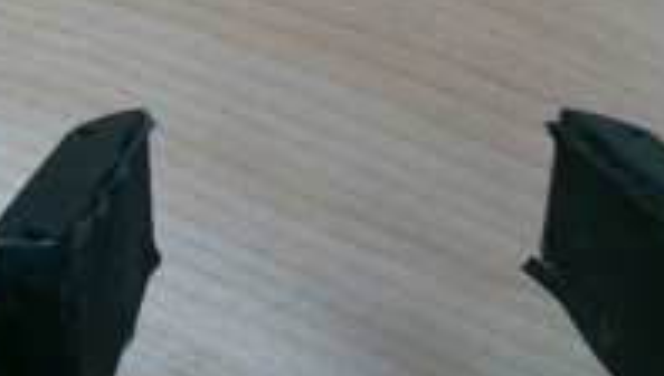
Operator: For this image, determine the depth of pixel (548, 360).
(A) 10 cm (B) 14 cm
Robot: (B)
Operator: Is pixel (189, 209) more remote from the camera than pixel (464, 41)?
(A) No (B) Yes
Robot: (A)
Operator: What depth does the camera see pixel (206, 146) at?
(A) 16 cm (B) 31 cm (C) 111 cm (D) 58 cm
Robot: (A)
